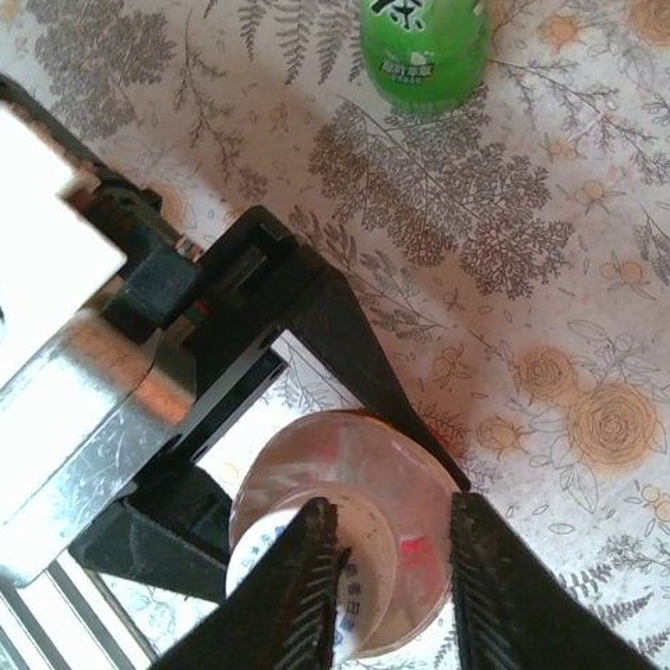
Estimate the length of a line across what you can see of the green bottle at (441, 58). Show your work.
Physical span ~ 6.2 cm
Edge pixels: (363, 58), (487, 58)
Span in pixels = 487 - 363 = 124 px
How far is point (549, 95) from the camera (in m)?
0.291
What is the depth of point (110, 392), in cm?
8.2
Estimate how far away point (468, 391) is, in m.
0.282
